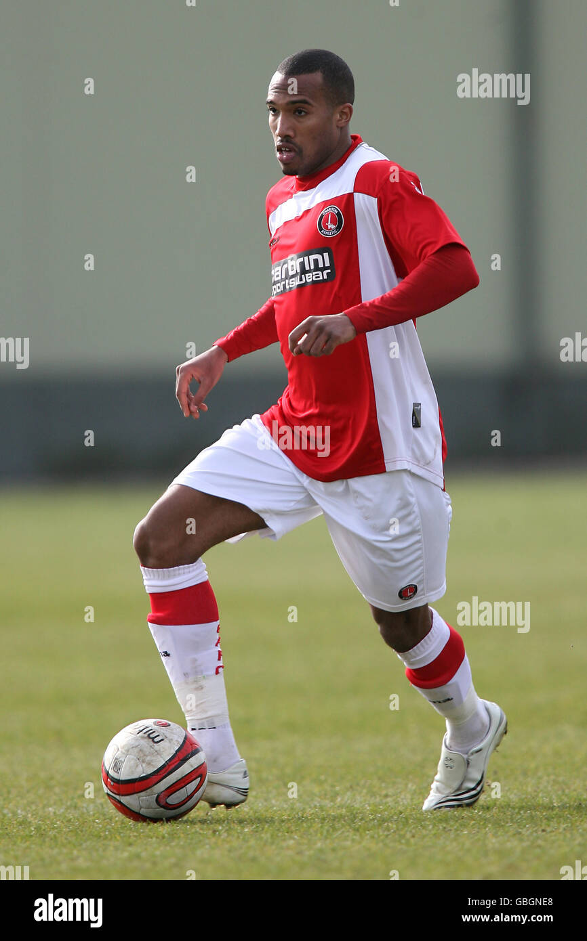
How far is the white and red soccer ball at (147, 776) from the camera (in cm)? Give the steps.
Edge pixels: (100, 770), (207, 770)
True size ≈ 30.1 cm
Size in pixels = 207 − 100 = 107 px
Focal length ≈ 2340 px
Depth = focal length × true size ÷ size in pixels = 2340 × 30.1 ÷ 107 = 658.3 cm
